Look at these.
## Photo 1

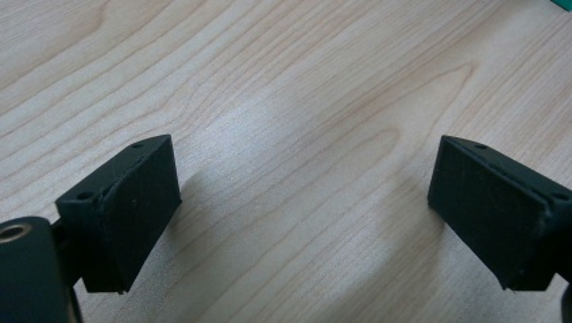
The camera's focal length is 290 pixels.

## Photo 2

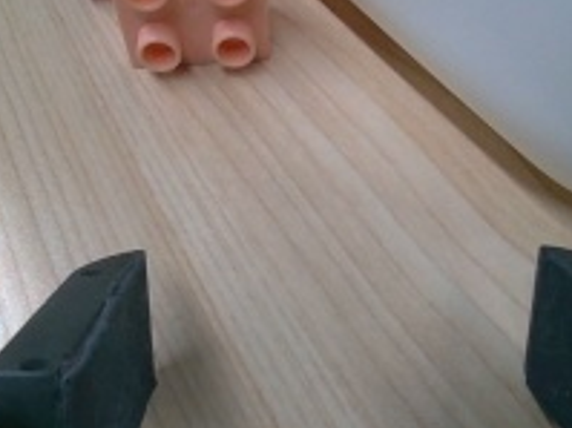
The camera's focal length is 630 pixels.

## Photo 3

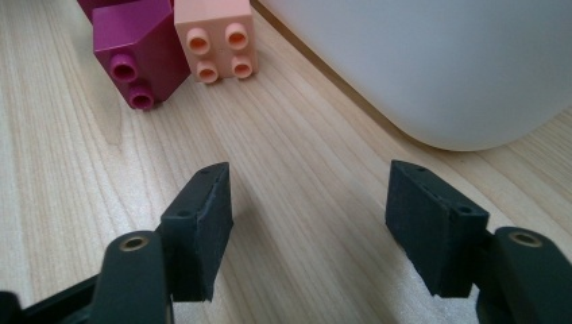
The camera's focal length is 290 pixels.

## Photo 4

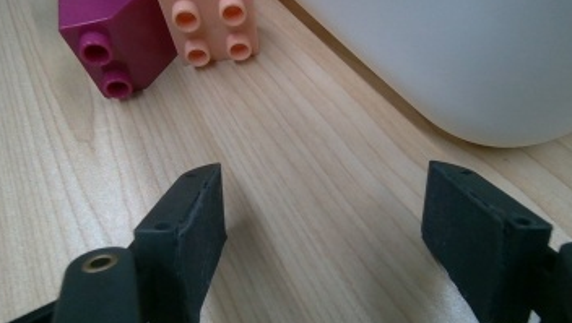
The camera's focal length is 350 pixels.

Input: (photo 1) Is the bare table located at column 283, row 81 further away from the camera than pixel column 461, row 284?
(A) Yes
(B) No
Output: A
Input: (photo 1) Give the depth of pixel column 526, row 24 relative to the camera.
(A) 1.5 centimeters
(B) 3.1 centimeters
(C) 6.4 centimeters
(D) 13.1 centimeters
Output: D
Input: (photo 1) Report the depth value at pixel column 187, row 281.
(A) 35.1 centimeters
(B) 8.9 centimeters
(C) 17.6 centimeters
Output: B
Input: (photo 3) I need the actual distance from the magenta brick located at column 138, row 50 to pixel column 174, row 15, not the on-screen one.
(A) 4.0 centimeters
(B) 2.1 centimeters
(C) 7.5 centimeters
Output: B
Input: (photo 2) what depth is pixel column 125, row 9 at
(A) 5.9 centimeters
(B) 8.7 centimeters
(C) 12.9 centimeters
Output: C
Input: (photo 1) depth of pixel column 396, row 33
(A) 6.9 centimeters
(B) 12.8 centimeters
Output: B
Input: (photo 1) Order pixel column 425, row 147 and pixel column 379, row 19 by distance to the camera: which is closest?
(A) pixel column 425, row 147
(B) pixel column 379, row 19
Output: A
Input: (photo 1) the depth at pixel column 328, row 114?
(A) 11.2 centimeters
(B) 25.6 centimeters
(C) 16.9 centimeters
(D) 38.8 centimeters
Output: A
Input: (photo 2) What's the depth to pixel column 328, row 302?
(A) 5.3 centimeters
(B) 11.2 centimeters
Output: B
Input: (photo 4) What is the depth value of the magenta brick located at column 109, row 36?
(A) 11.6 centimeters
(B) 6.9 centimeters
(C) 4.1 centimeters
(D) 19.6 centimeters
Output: A
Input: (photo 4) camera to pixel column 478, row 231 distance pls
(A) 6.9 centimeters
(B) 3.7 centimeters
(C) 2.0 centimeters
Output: A
